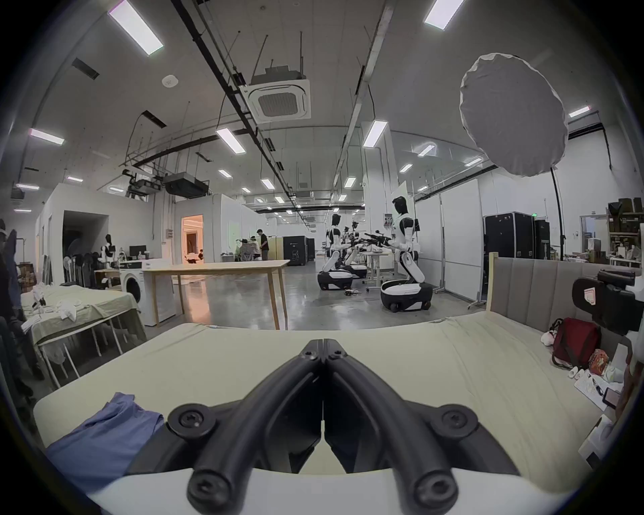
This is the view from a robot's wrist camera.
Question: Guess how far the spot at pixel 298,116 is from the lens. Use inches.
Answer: Depth: 109.4 in.

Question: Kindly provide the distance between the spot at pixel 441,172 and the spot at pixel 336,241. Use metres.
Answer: Best guess: 7.771 m.

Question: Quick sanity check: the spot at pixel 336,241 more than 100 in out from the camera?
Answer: Yes.

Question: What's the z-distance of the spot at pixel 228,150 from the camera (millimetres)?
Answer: It's 6210 mm away.

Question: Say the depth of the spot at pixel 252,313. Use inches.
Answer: It's about 103.5 in away.

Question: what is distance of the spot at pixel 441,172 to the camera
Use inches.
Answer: The spot at pixel 441,172 sits about 297.3 in away.

